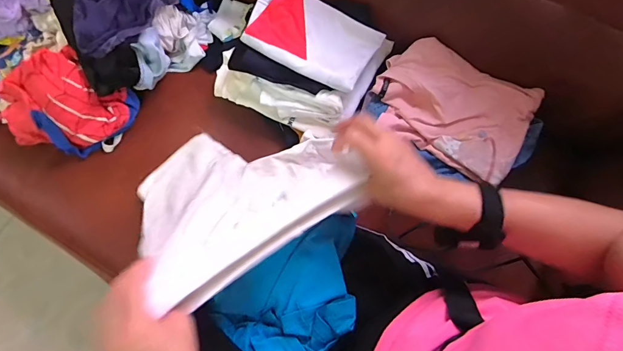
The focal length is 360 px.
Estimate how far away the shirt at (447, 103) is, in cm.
56.6
